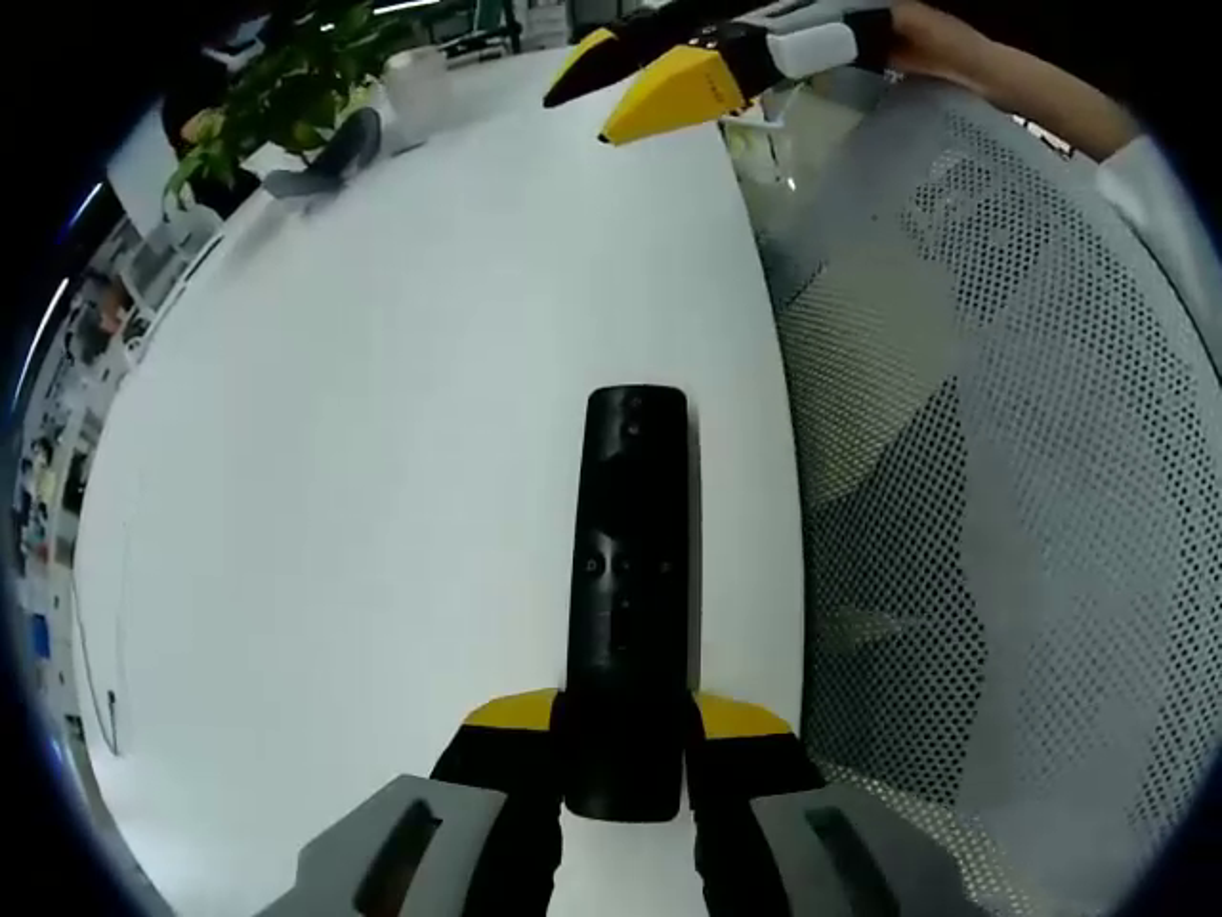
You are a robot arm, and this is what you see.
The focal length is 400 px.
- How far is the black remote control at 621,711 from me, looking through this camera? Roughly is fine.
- The black remote control at 621,711 sits 0.10 m from the camera.
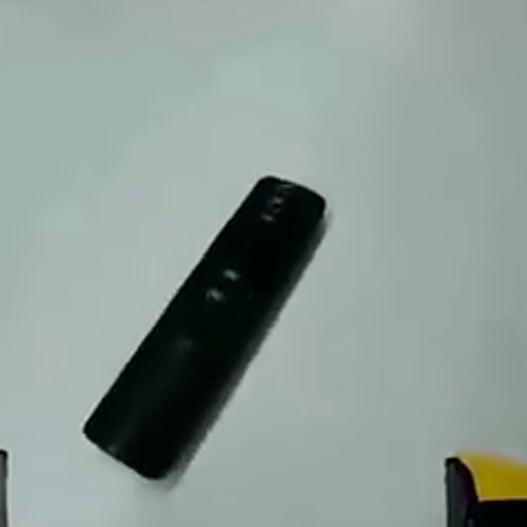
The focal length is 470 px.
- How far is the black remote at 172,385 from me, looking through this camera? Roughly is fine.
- The black remote at 172,385 sits 0.18 m from the camera.
